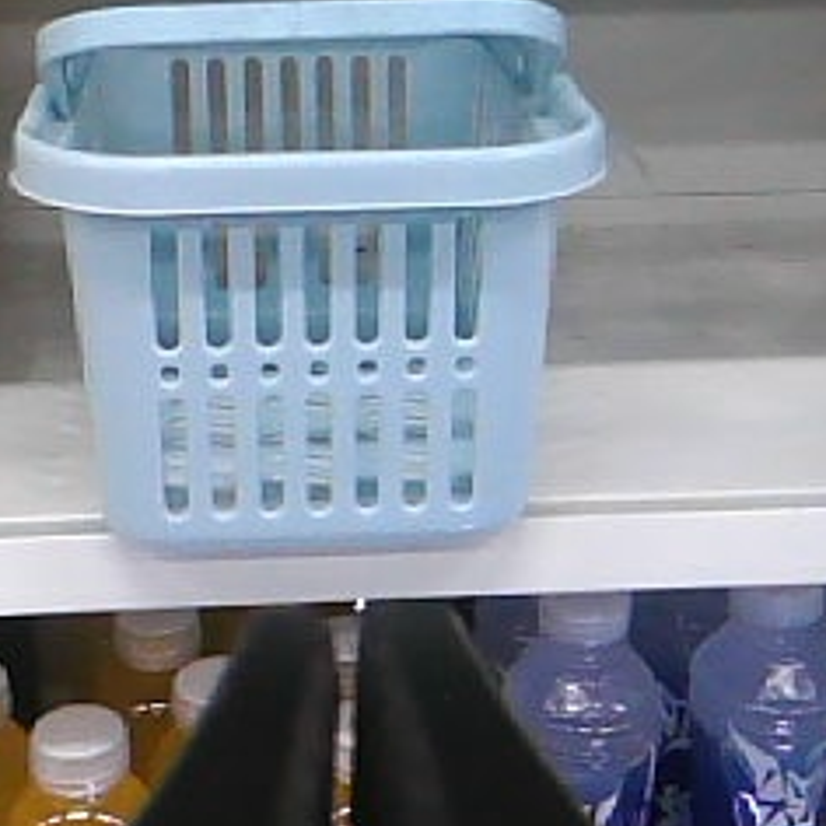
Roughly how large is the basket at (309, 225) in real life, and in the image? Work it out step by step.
Actual size ≈ 18.8 cm
Edge pixels: (303, 5), (319, 547)
Apparent size = √((319 - 303)² + (547 - 5)²) = 542 px
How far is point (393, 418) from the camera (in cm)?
58.7
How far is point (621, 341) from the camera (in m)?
0.807
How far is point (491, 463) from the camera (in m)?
0.599
